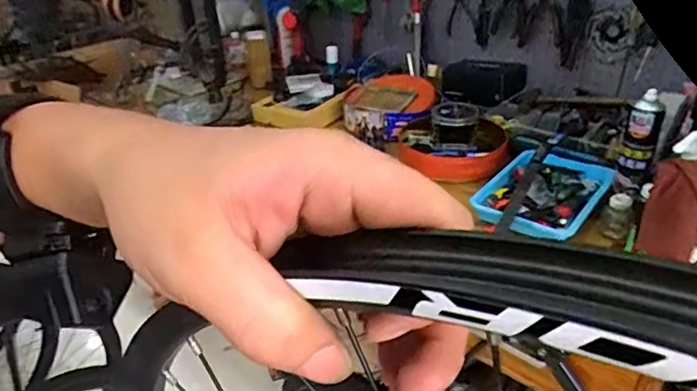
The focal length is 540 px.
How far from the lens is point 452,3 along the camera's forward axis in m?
1.899

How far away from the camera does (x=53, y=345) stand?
1.265m

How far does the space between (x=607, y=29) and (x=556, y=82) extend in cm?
24.8

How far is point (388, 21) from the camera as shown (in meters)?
2.296

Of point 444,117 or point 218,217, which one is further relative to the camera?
point 444,117

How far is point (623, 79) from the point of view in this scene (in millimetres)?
1510

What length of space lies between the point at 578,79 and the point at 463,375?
987 millimetres

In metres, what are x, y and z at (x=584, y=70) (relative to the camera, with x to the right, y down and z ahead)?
(0.724, -0.384, 1.651)

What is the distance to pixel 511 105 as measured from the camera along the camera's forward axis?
1.697m

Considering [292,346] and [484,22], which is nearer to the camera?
[292,346]

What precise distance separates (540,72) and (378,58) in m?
0.628

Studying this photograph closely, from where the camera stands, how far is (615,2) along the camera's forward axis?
4.891ft

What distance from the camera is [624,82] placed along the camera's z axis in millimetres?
1501

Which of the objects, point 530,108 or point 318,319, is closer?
point 318,319

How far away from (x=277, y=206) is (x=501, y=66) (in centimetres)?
165.5

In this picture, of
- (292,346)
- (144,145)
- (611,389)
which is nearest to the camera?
(292,346)

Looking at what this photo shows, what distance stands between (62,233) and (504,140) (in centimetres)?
144.9

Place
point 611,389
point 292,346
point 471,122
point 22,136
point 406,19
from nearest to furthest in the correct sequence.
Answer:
point 292,346 < point 22,136 < point 611,389 < point 471,122 < point 406,19

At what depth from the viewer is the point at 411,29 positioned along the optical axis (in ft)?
6.670

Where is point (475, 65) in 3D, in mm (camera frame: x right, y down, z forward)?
(400, -412, 1693)

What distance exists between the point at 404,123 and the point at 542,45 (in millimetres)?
538

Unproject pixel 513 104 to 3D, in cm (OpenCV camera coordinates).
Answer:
(52.2, -28.8, 169.7)

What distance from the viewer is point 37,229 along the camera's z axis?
227 mm
